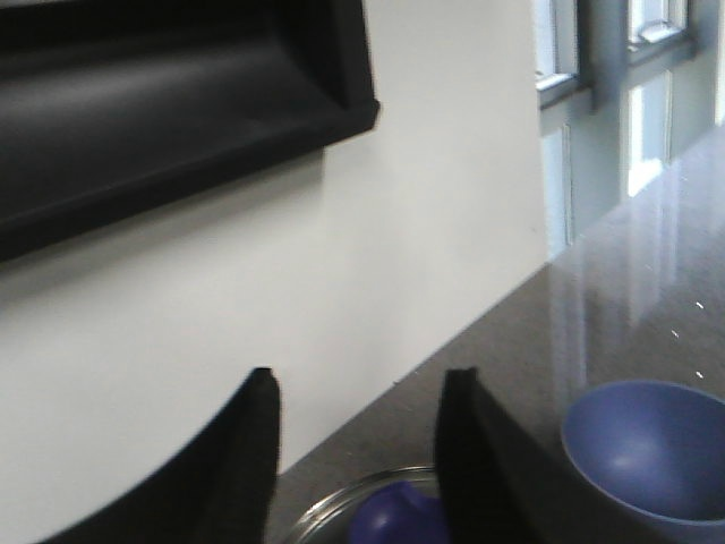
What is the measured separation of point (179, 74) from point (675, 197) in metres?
0.91

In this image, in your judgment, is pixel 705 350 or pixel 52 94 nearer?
pixel 52 94

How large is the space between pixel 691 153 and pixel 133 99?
1172 mm

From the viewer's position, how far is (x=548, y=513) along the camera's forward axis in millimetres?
69

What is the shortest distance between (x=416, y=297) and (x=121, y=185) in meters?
0.39

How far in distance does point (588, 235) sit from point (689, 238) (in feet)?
0.46

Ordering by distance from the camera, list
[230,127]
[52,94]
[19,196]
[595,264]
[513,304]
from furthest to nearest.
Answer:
[595,264] → [513,304] → [230,127] → [52,94] → [19,196]

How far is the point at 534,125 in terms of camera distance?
74.2 centimetres

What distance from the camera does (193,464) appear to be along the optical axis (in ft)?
0.26

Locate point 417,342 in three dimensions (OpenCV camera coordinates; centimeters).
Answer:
(6.4, 11.0, 65.7)

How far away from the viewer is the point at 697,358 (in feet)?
1.98

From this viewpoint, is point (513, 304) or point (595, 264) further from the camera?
point (595, 264)

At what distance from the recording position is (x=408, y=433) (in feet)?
1.85

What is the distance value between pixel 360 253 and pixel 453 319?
19.9 cm

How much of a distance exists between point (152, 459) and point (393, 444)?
0.741ft

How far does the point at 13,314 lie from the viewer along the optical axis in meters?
0.35

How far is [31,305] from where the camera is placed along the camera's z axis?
14.18 inches

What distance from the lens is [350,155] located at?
1.735 ft

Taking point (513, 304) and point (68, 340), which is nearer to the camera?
point (68, 340)

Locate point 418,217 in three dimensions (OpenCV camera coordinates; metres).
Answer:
(0.061, -0.036, 0.613)

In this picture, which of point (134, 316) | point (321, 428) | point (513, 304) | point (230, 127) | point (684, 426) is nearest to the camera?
point (230, 127)

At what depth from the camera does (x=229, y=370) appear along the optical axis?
47.7 centimetres

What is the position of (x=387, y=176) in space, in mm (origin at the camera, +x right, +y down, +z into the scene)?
(25, -75, 568)
